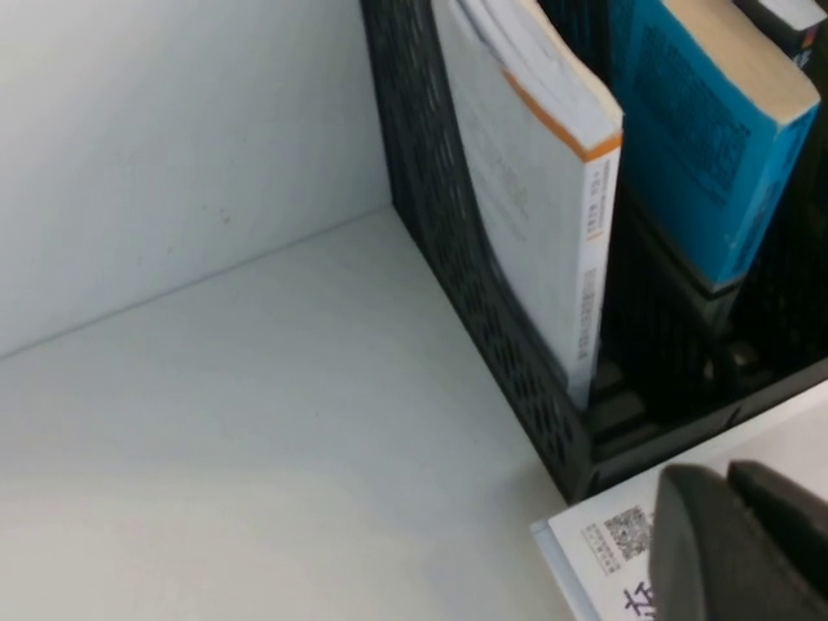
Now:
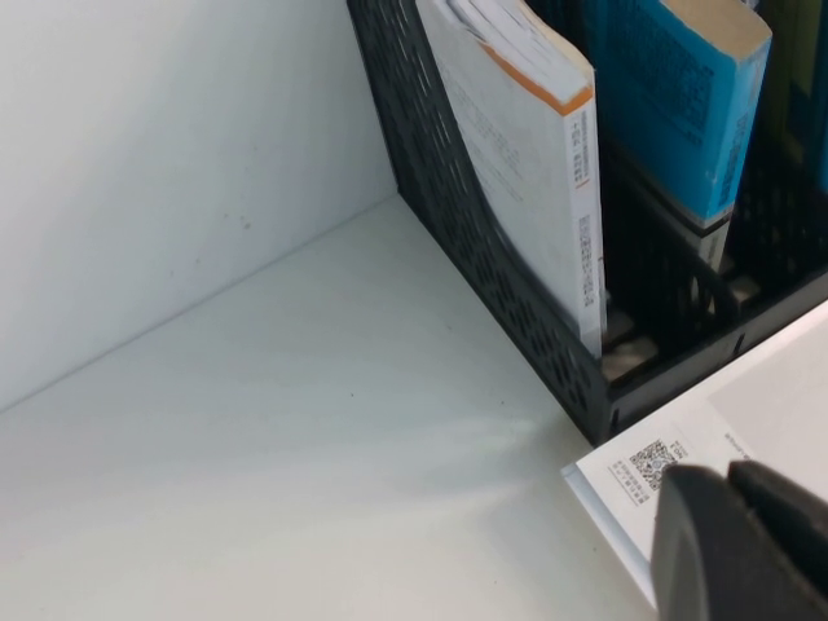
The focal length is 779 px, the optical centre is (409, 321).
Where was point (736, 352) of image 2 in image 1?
[729, 423]
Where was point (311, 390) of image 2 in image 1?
[274, 403]
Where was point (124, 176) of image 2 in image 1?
[99, 155]
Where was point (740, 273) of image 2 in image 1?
[740, 337]
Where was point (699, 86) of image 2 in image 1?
[731, 143]
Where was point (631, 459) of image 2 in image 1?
[606, 524]
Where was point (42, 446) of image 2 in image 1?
out of view
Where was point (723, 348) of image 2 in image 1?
[717, 420]
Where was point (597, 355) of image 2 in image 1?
[582, 408]
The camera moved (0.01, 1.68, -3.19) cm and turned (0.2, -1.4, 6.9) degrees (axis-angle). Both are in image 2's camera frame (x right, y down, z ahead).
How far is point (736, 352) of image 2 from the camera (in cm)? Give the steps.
In image 1: (729, 423)
Lens distortion: small
With the camera's turn undone = (729, 423) rotated by (-0.2, 1.4, -6.9) degrees = (762, 386)
Shift in y = 386 - 352 = 34 px
Pixels from centre = 386 - 321 = 65 px
Depth = (focal length × move down - pixels from centre × move ahead) / shift = (779 × 1.68 - 65 × (-3.19)) / 34 = (1308.72 - (-207.35)) / 34 = 1516.07 / 34 = 44.6 cm
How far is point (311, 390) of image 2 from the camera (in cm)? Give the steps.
In image 1: (274, 403)
Lens distortion: small
With the camera's turn undone = (274, 403) rotated by (-0.2, 1.4, -6.9) degrees = (304, 420)
Shift in y = 420 - 390 = 30 px
Pixels from centre = 420 - 321 = 99 px
Depth = (focal length × move down - pixels from centre × move ahead) / shift = (779 × 1.68 - 99 × (-3.19)) / 30 = (1308.72 - (-315.81)) / 30 = 1624.53 / 30 = 54.2 cm
